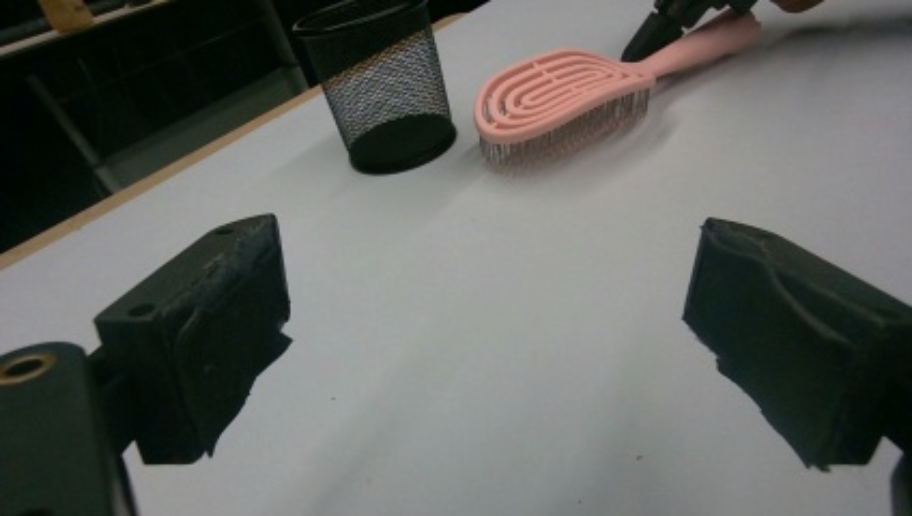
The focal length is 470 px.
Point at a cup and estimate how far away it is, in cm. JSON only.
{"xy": [366, 37], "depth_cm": 27.3}
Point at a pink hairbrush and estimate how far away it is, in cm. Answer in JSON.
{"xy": [564, 97], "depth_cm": 28.6}
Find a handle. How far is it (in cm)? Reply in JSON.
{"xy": [730, 33], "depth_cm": 33.3}
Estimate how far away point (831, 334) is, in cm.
6.3
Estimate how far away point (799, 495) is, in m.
0.127
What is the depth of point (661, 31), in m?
0.335
